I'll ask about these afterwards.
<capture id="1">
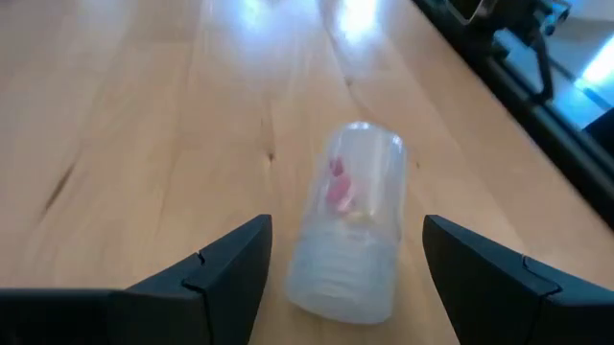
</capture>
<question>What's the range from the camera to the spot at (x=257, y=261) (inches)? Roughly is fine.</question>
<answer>Approximately 4 in.</answer>
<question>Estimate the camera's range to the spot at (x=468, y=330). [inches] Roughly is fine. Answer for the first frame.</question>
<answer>Approximately 3 in.</answer>
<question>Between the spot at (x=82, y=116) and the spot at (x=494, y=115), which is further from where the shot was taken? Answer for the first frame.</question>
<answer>The spot at (x=494, y=115).</answer>
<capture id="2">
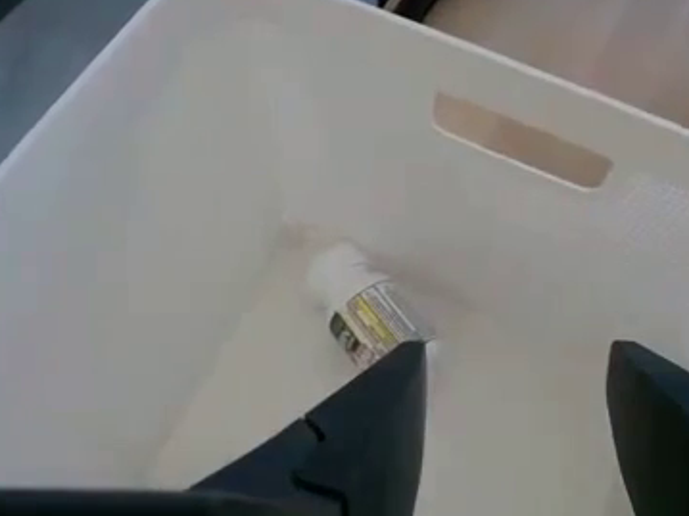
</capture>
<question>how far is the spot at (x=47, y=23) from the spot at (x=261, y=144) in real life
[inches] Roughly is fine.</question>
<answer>Approximately 62 in.</answer>
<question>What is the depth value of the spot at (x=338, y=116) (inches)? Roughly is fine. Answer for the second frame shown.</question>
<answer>Approximately 12 in.</answer>
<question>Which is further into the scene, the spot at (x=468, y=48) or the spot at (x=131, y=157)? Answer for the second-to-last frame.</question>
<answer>The spot at (x=468, y=48).</answer>
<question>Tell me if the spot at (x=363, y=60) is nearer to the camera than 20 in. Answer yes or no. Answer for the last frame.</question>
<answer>Yes.</answer>
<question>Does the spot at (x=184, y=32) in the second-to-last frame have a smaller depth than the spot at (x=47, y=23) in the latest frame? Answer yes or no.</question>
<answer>Yes.</answer>
